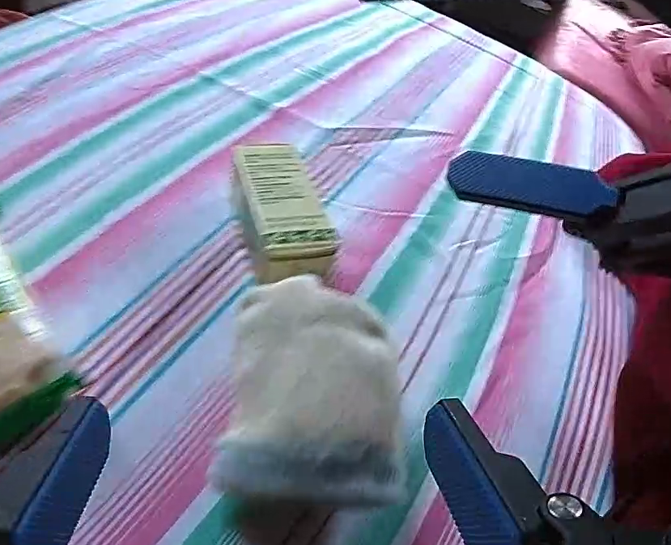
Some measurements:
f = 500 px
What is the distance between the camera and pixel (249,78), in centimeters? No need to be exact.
About 34 centimeters.
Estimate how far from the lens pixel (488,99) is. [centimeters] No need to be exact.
About 42 centimeters.
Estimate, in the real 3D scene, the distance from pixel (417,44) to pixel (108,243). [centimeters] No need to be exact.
About 39 centimeters.
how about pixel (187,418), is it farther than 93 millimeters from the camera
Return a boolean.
True
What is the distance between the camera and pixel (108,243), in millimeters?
About 208 millimeters.
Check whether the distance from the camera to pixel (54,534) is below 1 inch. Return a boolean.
False
